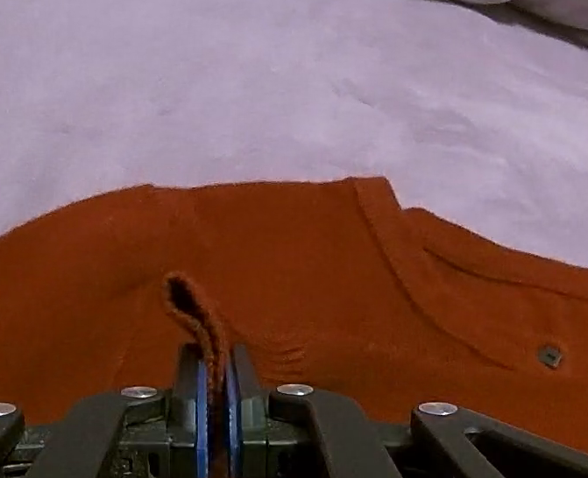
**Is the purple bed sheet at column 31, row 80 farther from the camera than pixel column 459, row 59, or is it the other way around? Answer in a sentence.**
Depth comparison of the purple bed sheet at column 31, row 80 and pixel column 459, row 59: the farther is pixel column 459, row 59.

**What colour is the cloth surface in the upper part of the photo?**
It is a pale purple or lavender colour.

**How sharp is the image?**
Rather soft and slightly blurry

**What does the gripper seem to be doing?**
Gripping or folding a garment

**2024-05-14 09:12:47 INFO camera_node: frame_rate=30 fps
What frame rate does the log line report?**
30 fps

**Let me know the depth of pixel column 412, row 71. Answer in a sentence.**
Measured from the camera, pixel column 412, row 71 is 434 mm away.

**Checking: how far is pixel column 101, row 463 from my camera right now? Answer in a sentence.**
The camera sees pixel column 101, row 463 at a depth of 78 mm.

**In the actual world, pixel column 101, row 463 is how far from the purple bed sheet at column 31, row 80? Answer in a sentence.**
Between pixel column 101, row 463 and the purple bed sheet at column 31, row 80, the distance is 279 mm.

